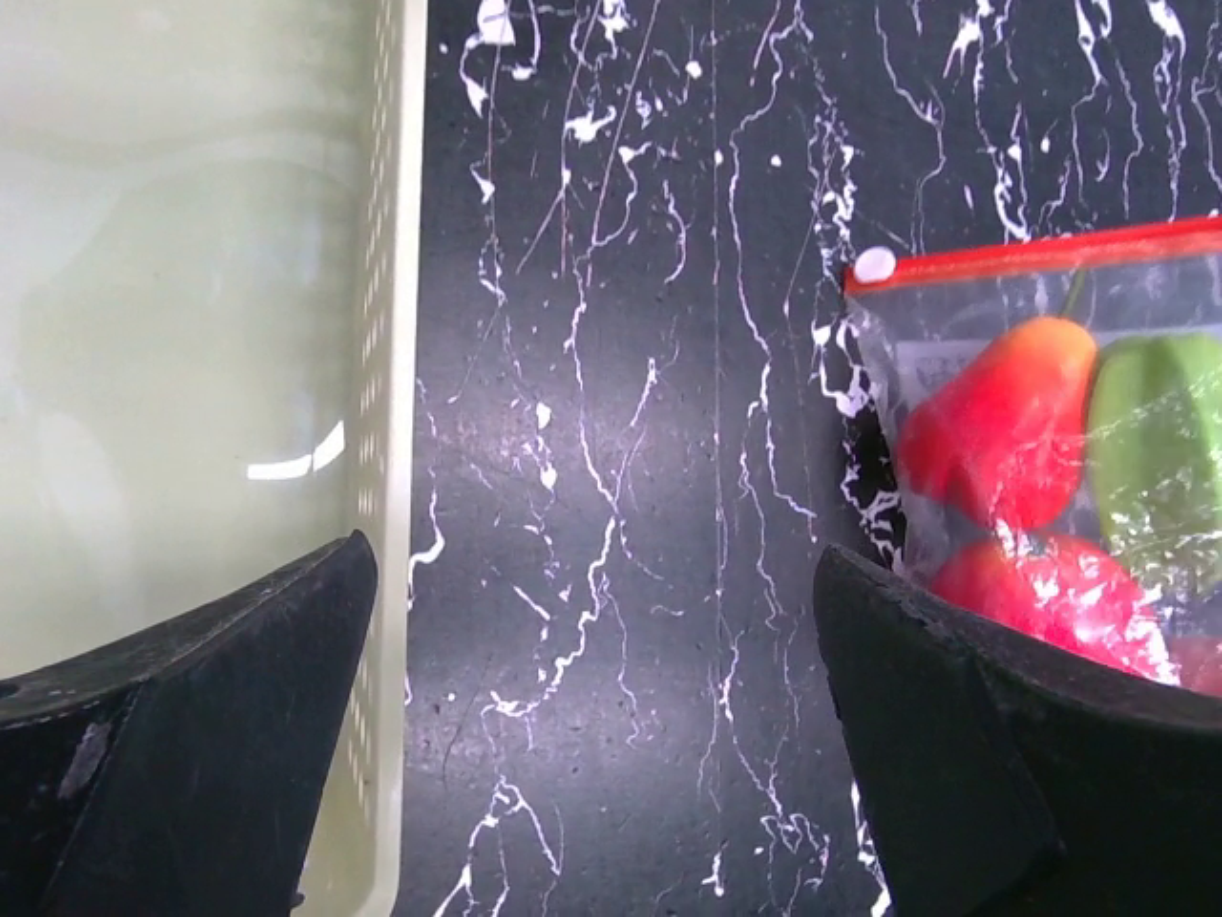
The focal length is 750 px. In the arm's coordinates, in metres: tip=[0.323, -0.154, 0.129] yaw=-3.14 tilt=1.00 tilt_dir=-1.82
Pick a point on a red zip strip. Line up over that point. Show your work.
Red zip strip: at (1186, 237)
Going straight down, the gripper lands at: (475, 543)
Offset right in the image ≈ 0.226 m
Offset up in the image ≈ 0.106 m
Image right, in the arm's axes = (cos(yaw), sin(yaw)) = (cos(-3.14), sin(-3.14)) = (-1.000, -0.002)
Image up, in the arm's axes = (-sin(yaw), cos(yaw)) = (0.002, -1.000)
Move = offset right · image right + offset up · image up = 0.226 · (-1.000, -0.002) + 0.106 · (0.002, -1.000) = (-0.226, -0.106) m
Goal = tip + move = (0.323, -0.154) + (-0.226, -0.106) = (0.097, -0.260) m
Length of the move = √((-0.226)² + (-0.106)²) = 0.250 m
Lined up before the move (within 0.02 m)? 0.250 ≥ 0.02, so no
